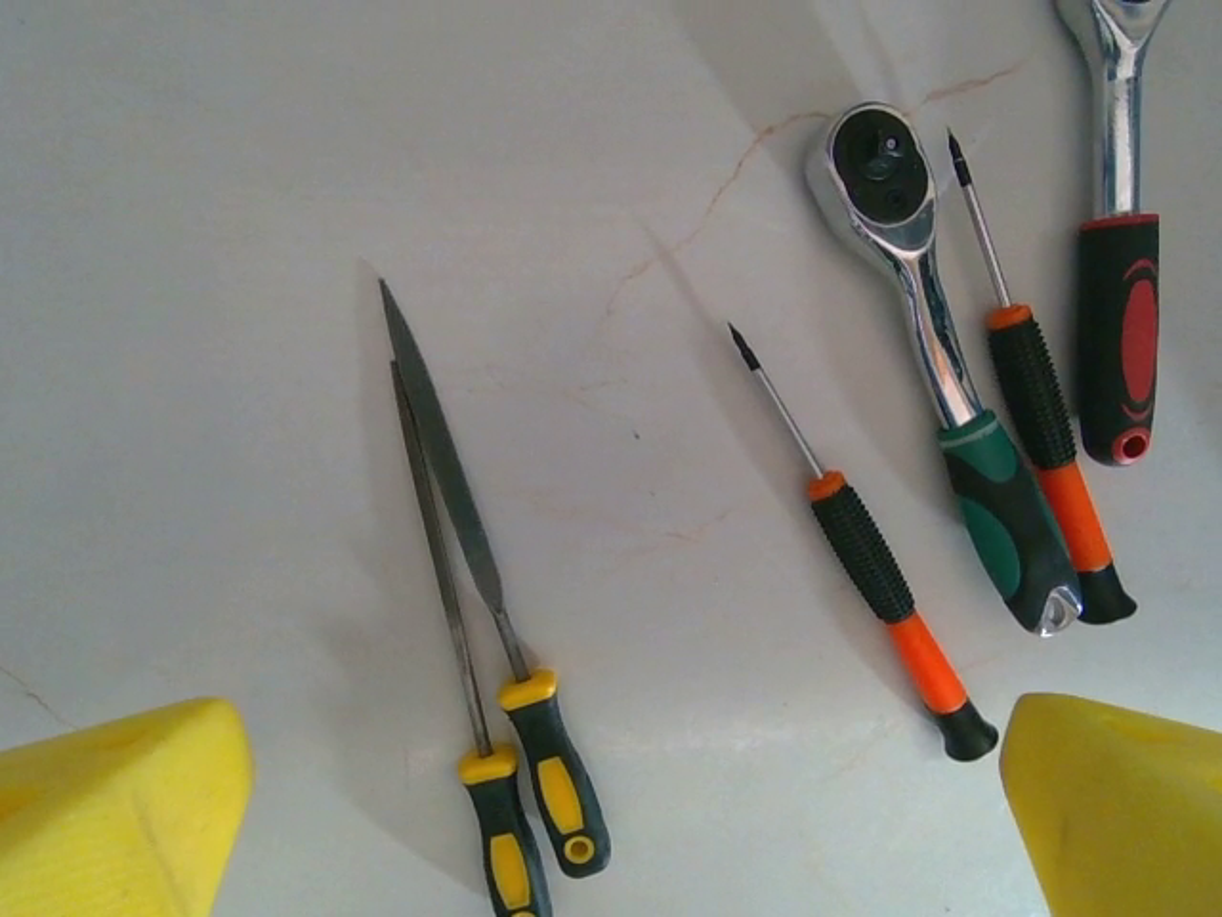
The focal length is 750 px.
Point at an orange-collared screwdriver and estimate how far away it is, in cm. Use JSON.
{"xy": [969, 736], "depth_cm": 21.7}
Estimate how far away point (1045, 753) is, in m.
0.085
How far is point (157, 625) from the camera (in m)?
0.205
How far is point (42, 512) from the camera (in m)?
0.198
